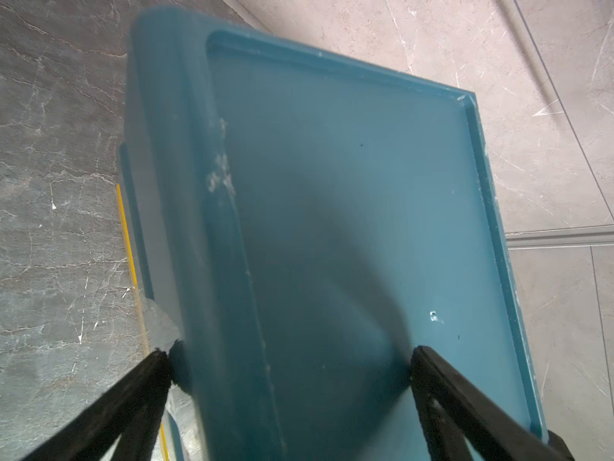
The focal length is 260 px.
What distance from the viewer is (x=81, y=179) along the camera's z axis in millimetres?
211

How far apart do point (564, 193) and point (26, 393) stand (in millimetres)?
868

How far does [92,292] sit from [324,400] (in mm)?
224

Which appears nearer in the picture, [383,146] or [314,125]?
[314,125]

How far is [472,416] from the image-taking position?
70 millimetres

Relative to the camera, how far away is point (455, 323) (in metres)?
0.131

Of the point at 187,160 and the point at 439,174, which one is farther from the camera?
the point at 439,174

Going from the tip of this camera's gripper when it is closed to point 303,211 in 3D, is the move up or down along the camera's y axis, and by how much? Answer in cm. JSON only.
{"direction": "up", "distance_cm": 5.3}

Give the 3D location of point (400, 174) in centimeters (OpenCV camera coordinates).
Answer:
(4.3, -2.5, 12.3)

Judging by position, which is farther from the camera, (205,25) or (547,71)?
(547,71)

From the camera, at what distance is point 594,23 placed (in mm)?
306

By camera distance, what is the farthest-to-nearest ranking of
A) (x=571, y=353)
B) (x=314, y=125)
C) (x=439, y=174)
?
(x=571, y=353) → (x=439, y=174) → (x=314, y=125)

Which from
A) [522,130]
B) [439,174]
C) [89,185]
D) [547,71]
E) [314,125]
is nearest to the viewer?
[314,125]

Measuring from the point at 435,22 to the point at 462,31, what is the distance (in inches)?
1.49

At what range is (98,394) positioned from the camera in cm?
20.6

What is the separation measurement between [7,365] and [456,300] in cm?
30.1

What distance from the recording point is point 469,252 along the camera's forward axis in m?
0.149

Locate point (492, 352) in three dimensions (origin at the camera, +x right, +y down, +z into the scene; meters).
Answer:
(0.099, 0.061, 0.148)

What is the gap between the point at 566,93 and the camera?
0.383 m

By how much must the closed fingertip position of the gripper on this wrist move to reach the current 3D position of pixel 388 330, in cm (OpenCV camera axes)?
(3.8, -1.1, 0.7)

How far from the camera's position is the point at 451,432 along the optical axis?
8.5 centimetres

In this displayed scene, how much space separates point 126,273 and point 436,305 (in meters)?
0.247

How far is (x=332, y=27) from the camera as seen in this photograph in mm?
362

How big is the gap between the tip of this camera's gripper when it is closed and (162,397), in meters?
0.046

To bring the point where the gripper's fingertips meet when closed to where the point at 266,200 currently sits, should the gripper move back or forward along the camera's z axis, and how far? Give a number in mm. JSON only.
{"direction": "back", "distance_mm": 19}

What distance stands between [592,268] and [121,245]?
0.966 meters

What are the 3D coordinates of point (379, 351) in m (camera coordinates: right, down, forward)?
(0.027, 0.043, 0.101)
